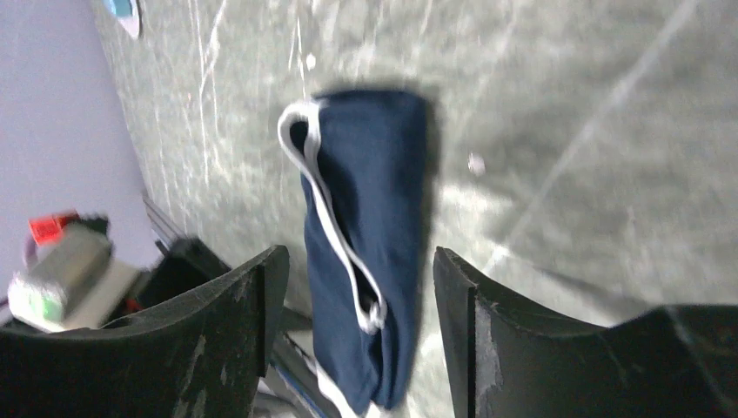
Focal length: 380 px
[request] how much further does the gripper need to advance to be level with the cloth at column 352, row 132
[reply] around 5.9 centimetres
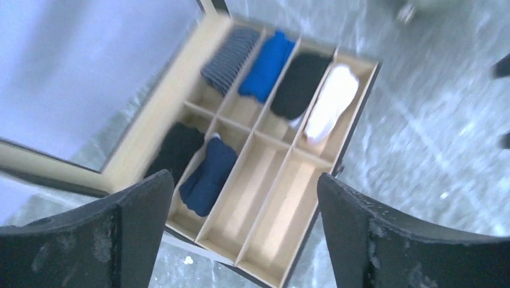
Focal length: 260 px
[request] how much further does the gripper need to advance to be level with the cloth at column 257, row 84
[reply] around 22.9 centimetres
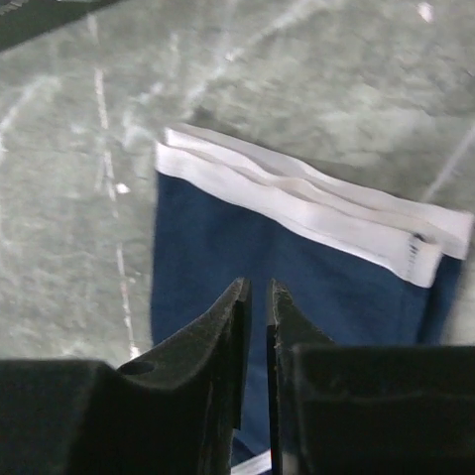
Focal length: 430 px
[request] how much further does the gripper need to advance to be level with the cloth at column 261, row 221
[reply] around 5.0 centimetres
